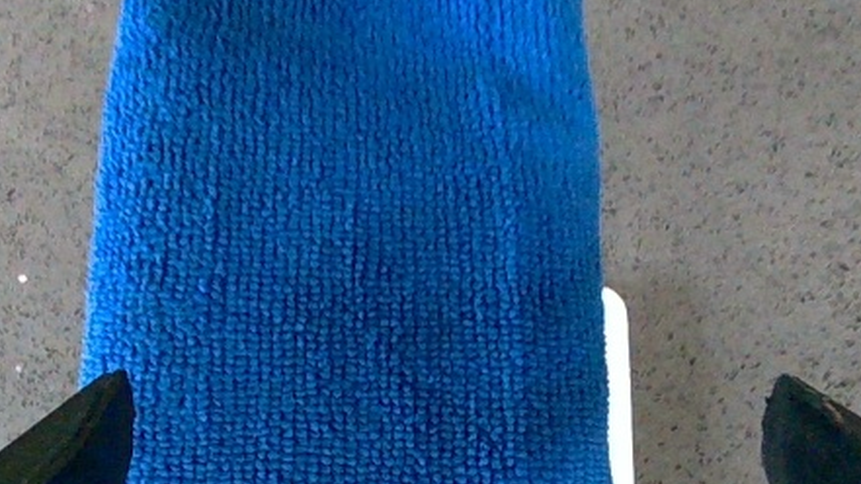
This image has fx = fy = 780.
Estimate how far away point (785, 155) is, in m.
0.275
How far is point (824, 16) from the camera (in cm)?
28.6
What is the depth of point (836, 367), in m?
0.252
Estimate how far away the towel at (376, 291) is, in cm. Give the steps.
Physical span ≈ 9.1 cm
Edges: (88, 291), (600, 291)
Span in the image = 600 - 88 = 512 px
Depth = focal length * physical span / span in the image = 780 * 9.1 / 512 = 13.9 cm
